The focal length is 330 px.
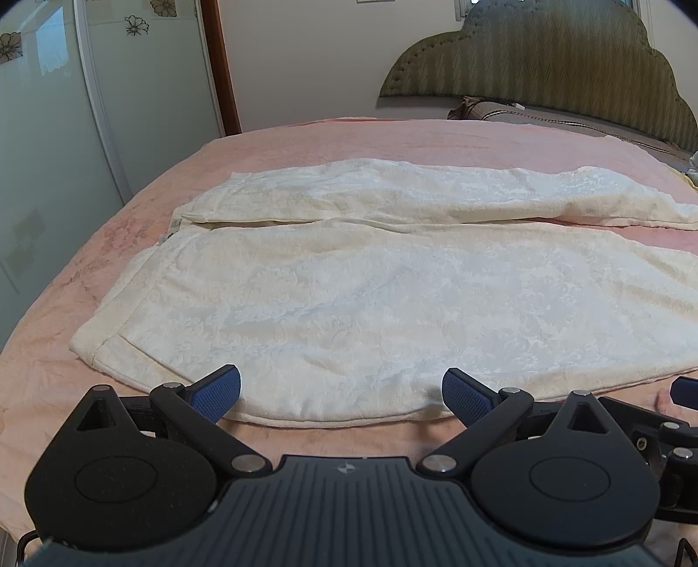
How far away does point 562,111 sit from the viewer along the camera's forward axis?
1098 millimetres

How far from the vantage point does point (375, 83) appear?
122.8 centimetres

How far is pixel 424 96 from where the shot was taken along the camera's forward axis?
123.1 centimetres

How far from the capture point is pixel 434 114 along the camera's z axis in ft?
4.20

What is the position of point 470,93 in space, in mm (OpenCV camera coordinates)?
(549, -875, 1155)

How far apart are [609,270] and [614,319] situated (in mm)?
71

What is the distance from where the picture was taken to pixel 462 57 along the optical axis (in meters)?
1.06

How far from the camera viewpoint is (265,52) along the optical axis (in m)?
1.15

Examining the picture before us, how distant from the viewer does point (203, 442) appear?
67mm

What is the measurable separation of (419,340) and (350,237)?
126mm

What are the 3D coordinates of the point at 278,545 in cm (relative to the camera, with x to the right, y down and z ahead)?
(-1.1, 4.0, 3.9)

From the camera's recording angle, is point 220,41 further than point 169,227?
Yes

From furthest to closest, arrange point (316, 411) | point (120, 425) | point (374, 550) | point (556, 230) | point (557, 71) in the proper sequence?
point (557, 71) > point (556, 230) > point (316, 411) > point (120, 425) > point (374, 550)

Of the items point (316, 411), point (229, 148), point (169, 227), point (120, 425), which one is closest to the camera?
point (120, 425)

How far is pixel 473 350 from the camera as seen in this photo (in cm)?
18.2

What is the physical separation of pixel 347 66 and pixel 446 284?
1384 mm

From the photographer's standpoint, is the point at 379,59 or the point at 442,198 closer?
the point at 442,198

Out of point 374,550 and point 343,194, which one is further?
point 343,194

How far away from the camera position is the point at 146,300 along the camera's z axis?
0.758 ft

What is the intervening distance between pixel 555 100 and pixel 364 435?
164.7cm

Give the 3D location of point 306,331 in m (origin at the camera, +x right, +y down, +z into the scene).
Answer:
(-0.024, 0.024, 0.203)

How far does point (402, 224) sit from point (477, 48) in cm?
132.5

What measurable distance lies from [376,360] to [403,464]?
12.2cm
